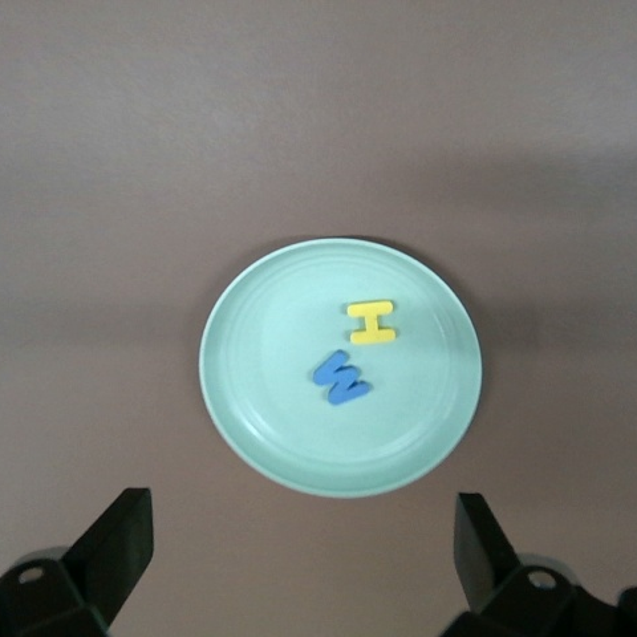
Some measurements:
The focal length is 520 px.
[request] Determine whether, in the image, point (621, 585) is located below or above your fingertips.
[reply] below
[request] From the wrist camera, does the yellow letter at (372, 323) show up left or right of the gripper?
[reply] right
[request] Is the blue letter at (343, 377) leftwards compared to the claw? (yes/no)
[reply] no
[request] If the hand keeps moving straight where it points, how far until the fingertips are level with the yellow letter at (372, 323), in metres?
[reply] 0.207 metres
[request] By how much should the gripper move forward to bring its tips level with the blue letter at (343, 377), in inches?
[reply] 8.6 inches
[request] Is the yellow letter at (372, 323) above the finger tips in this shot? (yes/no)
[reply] yes
